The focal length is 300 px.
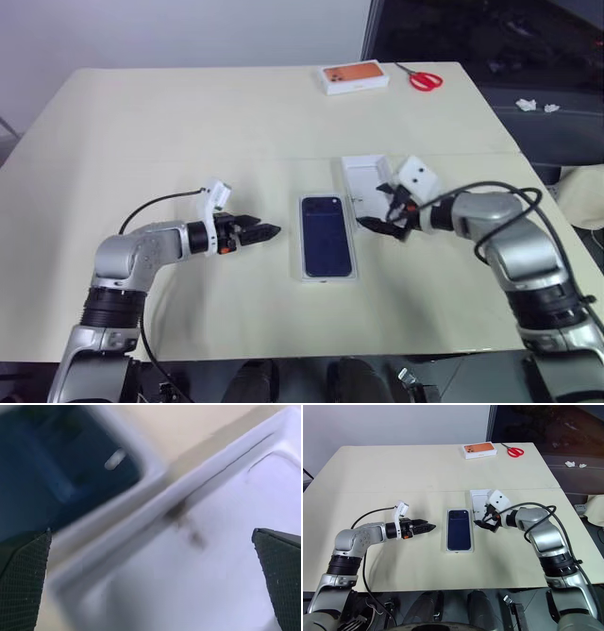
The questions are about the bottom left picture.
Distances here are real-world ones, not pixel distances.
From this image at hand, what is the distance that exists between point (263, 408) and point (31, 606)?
0.225 metres

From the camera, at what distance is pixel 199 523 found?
17.6cm

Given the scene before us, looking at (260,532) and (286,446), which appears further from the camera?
(286,446)

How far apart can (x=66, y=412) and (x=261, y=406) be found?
150mm

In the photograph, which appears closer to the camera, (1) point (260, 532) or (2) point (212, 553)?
(1) point (260, 532)

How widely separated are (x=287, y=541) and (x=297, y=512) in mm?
117

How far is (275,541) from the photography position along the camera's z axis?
91 millimetres

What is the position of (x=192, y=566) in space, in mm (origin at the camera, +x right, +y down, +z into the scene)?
(22, 26, 162)

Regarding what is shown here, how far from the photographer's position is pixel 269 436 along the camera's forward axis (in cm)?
21.6

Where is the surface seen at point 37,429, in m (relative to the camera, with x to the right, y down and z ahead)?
(-0.070, -0.055, 0.179)

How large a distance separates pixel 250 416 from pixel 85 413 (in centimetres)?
12.3

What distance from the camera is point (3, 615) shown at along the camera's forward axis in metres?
0.061

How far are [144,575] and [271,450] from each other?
5.14 inches

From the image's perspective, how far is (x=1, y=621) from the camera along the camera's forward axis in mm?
61

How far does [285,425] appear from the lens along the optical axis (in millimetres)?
224

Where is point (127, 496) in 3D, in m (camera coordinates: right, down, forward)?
(-0.014, -0.012, 0.173)

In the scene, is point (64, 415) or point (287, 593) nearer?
point (287, 593)

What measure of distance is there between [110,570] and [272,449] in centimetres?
14.3

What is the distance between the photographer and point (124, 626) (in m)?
0.143

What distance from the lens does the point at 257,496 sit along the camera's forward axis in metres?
0.192

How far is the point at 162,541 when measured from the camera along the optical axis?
166mm
